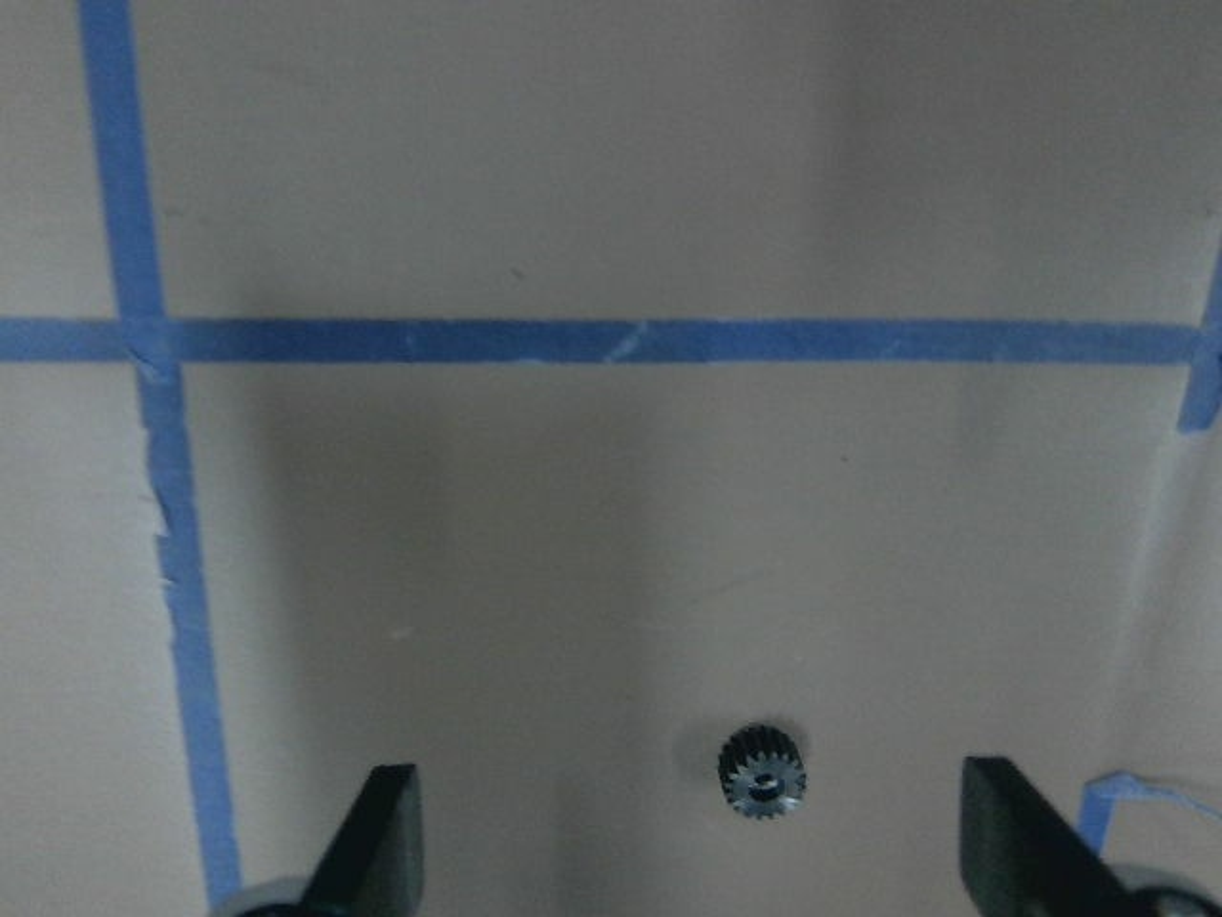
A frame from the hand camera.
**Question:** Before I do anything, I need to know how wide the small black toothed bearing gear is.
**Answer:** 0.021 m

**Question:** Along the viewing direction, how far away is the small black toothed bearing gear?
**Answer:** 0.226 m

